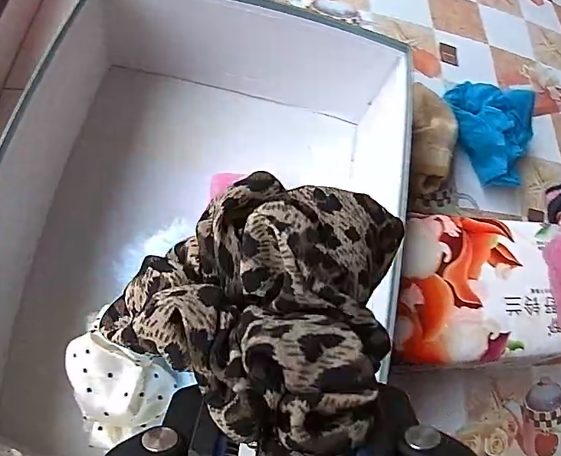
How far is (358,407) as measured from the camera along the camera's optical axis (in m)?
0.078

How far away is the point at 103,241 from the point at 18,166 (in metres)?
0.084

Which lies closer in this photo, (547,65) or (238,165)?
(238,165)

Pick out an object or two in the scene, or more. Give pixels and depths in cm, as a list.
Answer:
- leopard-print scrunchie (277, 299): 8.7 cm
- open white box (224, 15): 27.0 cm

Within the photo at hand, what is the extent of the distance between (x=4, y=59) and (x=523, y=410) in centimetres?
108.7

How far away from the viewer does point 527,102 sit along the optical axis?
0.335m

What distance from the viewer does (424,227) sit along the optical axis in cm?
26.7

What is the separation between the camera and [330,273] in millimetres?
97

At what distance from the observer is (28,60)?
0.912 m

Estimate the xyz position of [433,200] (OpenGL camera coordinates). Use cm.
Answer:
(11.7, 2.1, -34.7)

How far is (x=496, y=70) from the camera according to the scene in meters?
0.410

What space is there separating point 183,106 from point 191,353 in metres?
0.273

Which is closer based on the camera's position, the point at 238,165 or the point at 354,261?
the point at 354,261

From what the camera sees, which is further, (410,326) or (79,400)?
(410,326)

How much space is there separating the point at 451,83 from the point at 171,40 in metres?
0.247

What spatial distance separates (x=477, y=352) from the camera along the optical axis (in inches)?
9.76

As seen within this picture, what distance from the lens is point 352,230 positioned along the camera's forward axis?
113mm

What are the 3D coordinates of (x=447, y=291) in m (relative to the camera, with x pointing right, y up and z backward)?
(0.094, -0.036, -0.253)
